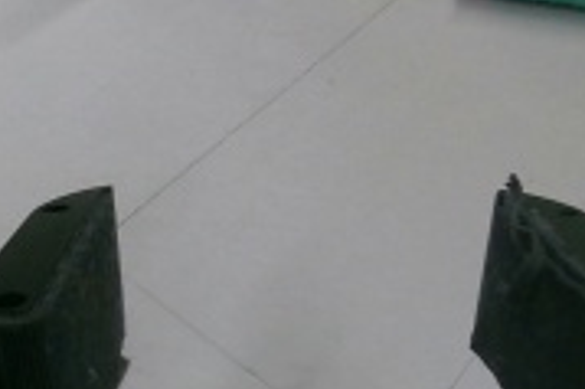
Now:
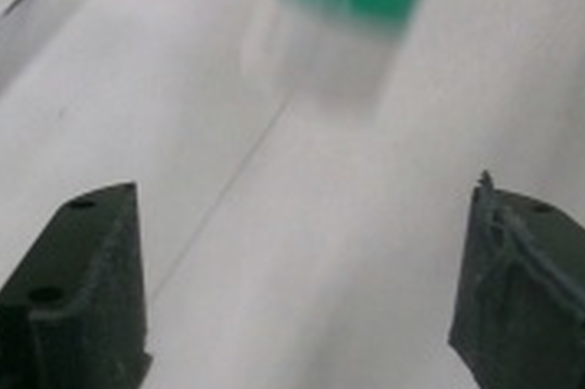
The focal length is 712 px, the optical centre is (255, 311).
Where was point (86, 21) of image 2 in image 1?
out of view
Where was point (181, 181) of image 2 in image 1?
out of view
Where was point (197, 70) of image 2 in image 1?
out of view
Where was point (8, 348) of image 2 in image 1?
on the gripper
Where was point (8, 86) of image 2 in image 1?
out of view
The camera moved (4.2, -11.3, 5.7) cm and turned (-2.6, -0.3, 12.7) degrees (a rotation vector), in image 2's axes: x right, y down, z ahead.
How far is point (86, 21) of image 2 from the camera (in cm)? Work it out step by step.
Match in image 1: out of view, so can't triangulate
Depth ~ 23.0 cm
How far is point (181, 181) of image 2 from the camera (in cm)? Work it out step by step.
Match in image 1: out of view, so can't triangulate
Depth ~ 19.5 cm
